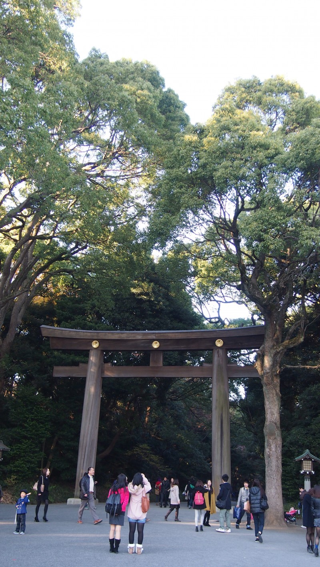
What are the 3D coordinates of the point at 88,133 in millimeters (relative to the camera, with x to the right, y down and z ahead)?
(-2472, -5177, 15133)

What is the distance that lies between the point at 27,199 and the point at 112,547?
9.51 metres

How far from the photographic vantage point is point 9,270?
51.6ft

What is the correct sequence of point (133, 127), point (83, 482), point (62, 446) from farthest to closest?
1. point (62, 446)
2. point (133, 127)
3. point (83, 482)

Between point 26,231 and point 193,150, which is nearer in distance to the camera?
point 193,150

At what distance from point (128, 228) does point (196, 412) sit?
620 inches

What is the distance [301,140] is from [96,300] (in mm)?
11122

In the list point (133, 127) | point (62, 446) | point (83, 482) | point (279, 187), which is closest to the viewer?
point (83, 482)

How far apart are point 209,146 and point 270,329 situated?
5.33 meters

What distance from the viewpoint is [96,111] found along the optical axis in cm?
1505

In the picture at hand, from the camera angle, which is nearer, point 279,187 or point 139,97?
point 279,187

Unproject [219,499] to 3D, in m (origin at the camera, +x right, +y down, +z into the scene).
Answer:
(1.23, 4.44, 9.02)

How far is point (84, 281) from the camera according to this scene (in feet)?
64.5

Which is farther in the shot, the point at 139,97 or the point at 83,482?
the point at 139,97

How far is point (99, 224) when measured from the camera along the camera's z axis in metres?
14.8

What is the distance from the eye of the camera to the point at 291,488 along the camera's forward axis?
16109mm

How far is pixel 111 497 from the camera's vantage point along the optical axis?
657cm

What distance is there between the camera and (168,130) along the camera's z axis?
18.0 m

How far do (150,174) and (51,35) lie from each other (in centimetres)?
633

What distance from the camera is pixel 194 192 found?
12.4m

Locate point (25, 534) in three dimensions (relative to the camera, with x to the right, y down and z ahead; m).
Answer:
(-2.31, 4.32, 7.55)

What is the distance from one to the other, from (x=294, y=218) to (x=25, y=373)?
1325 cm

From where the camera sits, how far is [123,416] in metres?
20.0
